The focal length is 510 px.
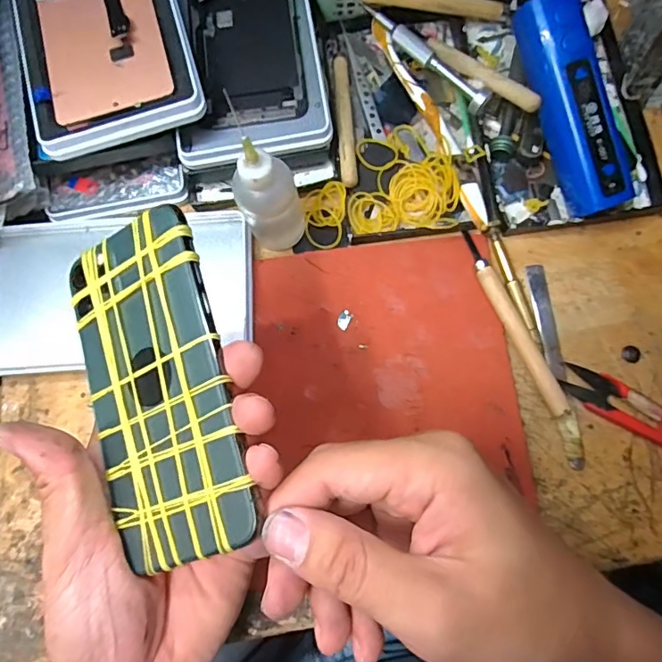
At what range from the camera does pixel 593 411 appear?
12.16 inches

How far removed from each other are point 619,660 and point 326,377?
20.0 cm

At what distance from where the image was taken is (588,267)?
1.098ft

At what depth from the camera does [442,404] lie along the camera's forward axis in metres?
0.317

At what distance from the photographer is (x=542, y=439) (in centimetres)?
31.3

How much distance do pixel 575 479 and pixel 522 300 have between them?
113mm

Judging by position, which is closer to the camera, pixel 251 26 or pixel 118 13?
pixel 118 13

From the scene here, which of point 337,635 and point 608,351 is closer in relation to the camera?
point 337,635

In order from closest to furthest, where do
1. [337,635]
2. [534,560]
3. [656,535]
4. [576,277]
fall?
1. [534,560]
2. [337,635]
3. [656,535]
4. [576,277]

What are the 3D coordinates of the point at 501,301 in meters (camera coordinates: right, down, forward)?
(0.106, -0.019, 0.318)

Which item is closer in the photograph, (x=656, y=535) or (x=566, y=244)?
(x=656, y=535)

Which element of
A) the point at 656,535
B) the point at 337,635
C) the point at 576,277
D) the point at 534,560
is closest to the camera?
the point at 534,560

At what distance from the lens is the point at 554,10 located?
29.5 centimetres

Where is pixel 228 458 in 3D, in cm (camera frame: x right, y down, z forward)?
(-3.8, 4.7, 19.1)

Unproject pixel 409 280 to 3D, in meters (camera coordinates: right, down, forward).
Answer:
(0.051, -0.033, 0.335)

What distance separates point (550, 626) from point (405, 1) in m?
0.369

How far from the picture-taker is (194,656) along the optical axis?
0.713ft

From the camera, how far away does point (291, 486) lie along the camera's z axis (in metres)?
0.188

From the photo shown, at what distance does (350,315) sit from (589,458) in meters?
0.169

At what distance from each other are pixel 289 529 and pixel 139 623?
7.6 centimetres

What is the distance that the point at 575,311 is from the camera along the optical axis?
329mm

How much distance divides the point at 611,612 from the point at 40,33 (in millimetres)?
421

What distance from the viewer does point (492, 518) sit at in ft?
0.562
